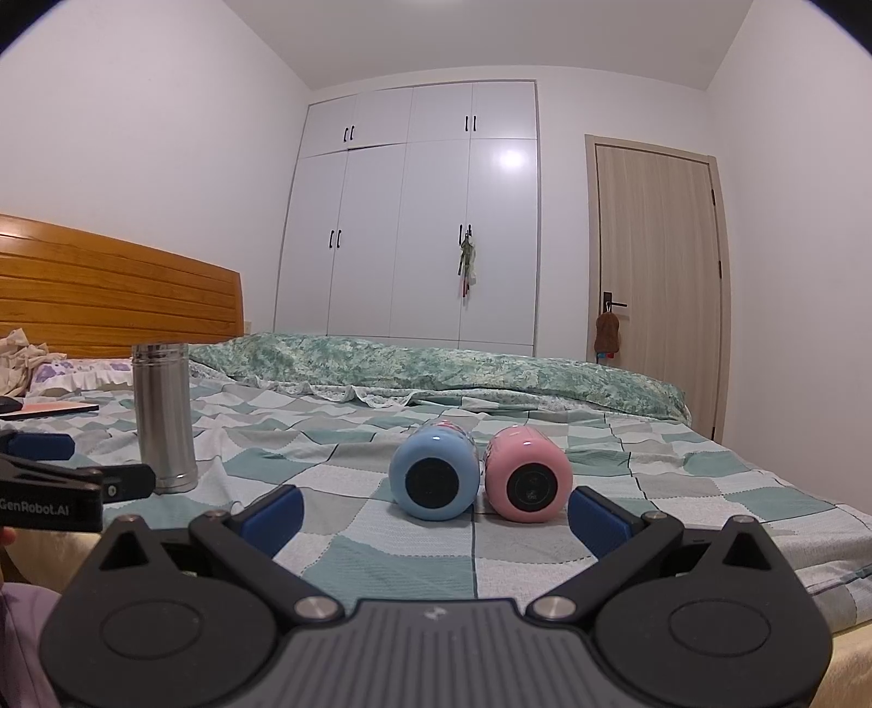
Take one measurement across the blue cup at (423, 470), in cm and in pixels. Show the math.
Real size ≈ 7.9 cm
Opposite edges: (389, 470), (479, 470)
Apparent size = 479 − 389 = 90 px
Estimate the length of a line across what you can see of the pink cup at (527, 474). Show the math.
Real size ≈ 7.9 cm
Opposite edges: (484, 474), (571, 474)
Apparent size = 571 − 484 = 87 px
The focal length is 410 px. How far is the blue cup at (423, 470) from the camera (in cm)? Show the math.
Distance = focal length × real size / apparent size = 410 × 7.9 / 90 = 36.0 cm
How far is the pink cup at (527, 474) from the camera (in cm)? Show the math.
Distance = focal length × real size / apparent size = 410 × 7.9 / 87 = 37.2 cm
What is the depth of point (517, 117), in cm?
214.6
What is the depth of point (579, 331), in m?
2.170
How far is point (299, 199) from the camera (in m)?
2.508
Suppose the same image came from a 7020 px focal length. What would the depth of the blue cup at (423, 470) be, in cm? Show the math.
Distance = focal length × real size / apparent size = 7020 × 7.9 / 90 = 616.2 cm
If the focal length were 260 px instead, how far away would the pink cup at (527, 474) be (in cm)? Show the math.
Distance = focal length × real size / apparent size = 260 × 7.9 / 87 = 23.6 cm
